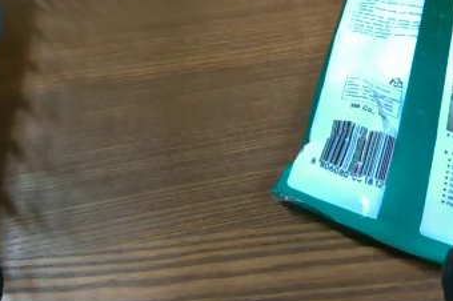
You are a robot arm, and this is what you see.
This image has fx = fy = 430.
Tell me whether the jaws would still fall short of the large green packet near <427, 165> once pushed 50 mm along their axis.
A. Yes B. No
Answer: A. Yes
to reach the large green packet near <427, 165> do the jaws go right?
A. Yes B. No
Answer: A. Yes
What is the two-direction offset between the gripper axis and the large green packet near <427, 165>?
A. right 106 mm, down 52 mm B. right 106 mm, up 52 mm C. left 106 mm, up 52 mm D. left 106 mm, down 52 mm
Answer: A. right 106 mm, down 52 mm
